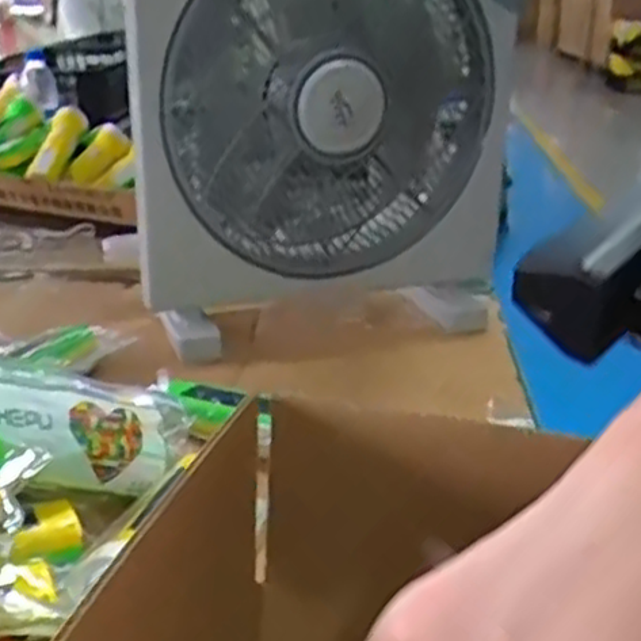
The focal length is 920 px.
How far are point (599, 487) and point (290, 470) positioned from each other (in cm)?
13.7

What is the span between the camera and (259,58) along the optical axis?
892 mm

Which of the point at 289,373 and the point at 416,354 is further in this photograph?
the point at 416,354

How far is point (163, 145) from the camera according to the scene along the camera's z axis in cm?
79.5

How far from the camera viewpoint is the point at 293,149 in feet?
2.690

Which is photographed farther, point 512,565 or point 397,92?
point 397,92

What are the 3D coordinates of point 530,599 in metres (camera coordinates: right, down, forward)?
(0.048, 0.065, 0.213)

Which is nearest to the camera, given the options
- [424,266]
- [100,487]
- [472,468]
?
[472,468]

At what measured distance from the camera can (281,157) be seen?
82.9 centimetres

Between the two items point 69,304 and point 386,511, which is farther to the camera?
point 69,304

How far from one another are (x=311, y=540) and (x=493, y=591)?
5.20 inches

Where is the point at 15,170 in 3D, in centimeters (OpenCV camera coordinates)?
(-43.1, -21.4, 127.9)

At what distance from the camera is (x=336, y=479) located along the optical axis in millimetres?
331

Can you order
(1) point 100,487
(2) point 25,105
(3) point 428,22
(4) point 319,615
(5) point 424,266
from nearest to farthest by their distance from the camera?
1. (4) point 319,615
2. (1) point 100,487
3. (3) point 428,22
4. (5) point 424,266
5. (2) point 25,105

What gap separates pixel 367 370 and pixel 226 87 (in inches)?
14.29

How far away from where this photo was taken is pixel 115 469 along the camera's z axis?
0.579m

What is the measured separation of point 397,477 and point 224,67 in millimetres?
677

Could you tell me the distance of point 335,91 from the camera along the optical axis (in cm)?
79.8

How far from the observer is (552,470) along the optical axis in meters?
0.306

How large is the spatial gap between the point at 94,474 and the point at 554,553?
405 millimetres

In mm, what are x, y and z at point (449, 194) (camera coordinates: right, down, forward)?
(122, -120, 912)

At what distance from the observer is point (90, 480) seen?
571mm

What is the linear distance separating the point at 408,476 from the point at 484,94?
0.598 meters
